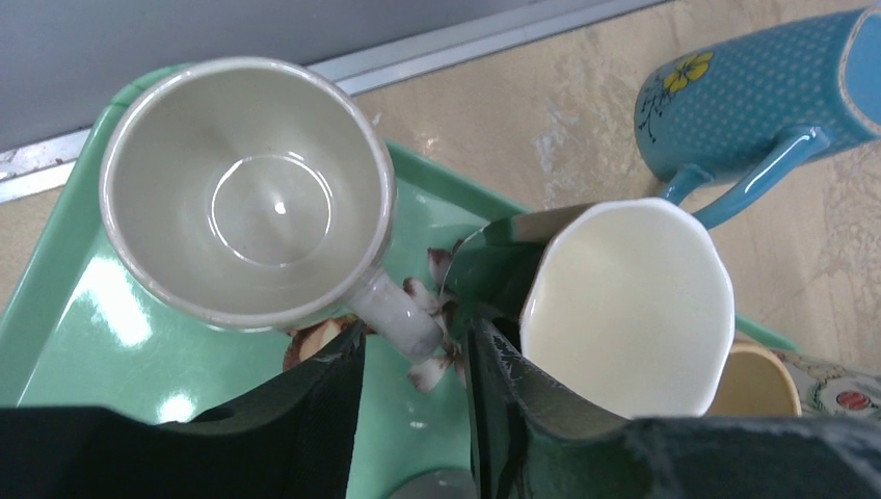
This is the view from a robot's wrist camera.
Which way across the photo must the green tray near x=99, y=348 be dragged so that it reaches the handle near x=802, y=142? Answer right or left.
right

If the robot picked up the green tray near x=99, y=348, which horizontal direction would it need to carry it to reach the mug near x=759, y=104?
right

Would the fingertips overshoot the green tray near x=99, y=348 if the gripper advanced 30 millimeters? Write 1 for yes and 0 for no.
1

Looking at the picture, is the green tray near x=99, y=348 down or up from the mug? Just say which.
down

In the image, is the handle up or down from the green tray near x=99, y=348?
up

